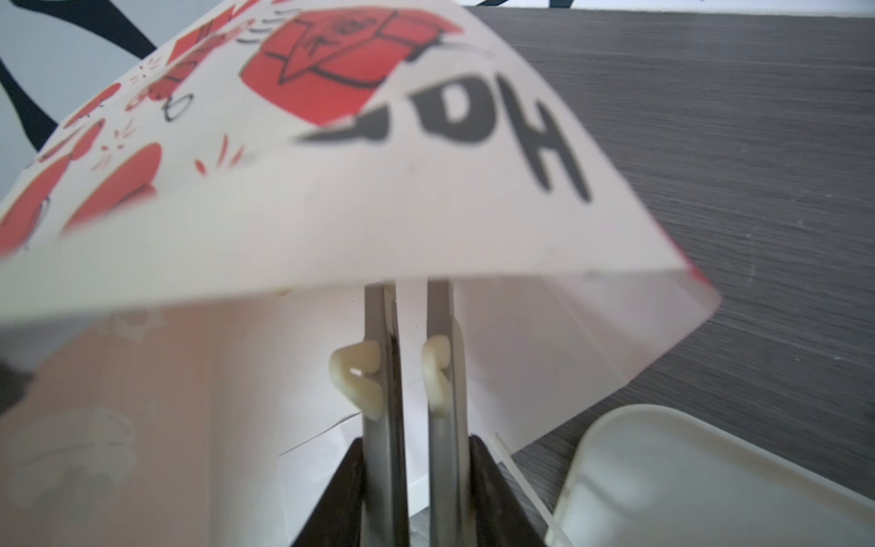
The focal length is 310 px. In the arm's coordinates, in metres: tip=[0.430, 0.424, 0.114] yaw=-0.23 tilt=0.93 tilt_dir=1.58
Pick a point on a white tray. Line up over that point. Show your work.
White tray: at (670, 483)
Spot straight below the gripper: (414, 450)
Gap right in the image ≈ 0.096 m
Gap up in the image ≈ -0.018 m
Image right, in the arm's axes = (cos(yaw), sin(yaw)) = (cos(-0.23), sin(-0.23)) = (0.974, -0.228)
Image up, in the arm's axes = (-sin(yaw), cos(yaw)) = (0.228, 0.974)
Move = gap right × image right + gap up × image up = 0.096 × (0.974, -0.228) + (-0.018) × (0.228, 0.974) = (0.089, -0.039) m
Goal = tip + move = (0.430, 0.424) + (0.089, -0.039) = (0.519, 0.385) m
Distance to move = √(0.089² + (-0.039)²) = 0.097 m
Lined up before moving (within 0.02 m)? 0.097 ≥ 0.02, so no
